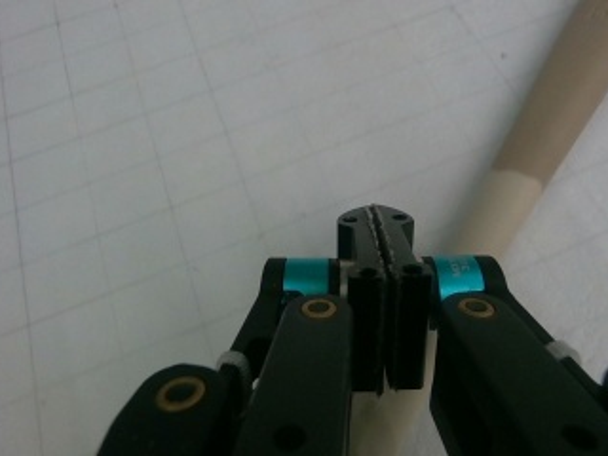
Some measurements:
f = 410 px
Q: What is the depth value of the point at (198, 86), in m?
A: 0.149 metres
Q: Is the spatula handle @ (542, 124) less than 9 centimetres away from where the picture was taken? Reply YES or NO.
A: NO
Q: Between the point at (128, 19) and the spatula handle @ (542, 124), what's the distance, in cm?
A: 15.7 centimetres
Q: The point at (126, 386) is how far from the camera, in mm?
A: 114 millimetres
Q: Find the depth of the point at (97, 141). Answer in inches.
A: 5.7 inches
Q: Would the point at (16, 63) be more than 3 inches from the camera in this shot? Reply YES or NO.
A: YES
